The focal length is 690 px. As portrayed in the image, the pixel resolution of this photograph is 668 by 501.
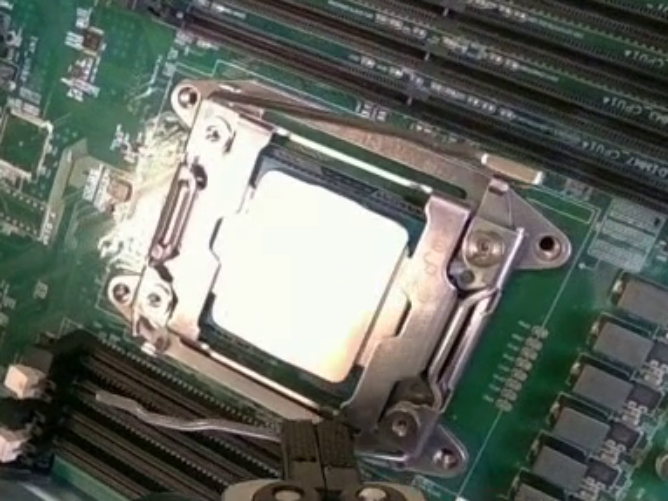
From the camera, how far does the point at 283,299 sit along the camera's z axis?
0.165m

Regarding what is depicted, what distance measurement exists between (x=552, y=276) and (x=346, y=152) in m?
0.054

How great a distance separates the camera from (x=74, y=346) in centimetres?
18.0

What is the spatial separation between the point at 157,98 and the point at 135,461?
99 millimetres

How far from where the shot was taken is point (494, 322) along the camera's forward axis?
0.530ft

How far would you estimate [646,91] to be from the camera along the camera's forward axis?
147 mm

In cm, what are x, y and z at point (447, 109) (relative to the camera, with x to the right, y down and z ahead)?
(2.5, -3.1, 15.5)

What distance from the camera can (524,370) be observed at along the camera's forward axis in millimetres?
162

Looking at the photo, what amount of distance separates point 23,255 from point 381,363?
4.24 inches

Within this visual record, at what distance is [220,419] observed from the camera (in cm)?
17.9

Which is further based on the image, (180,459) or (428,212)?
(180,459)

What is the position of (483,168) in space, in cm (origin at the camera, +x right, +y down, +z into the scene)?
(3.3, -1.8, 15.6)

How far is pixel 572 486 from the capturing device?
0.157 meters

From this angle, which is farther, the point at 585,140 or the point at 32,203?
the point at 32,203

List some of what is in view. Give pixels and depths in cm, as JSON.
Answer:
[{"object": "cpu", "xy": [306, 276], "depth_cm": 16.3}, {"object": "green motherboard", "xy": [20, 157], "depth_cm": 18.7}]

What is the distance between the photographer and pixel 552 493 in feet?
0.522

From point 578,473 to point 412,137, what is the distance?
0.082m
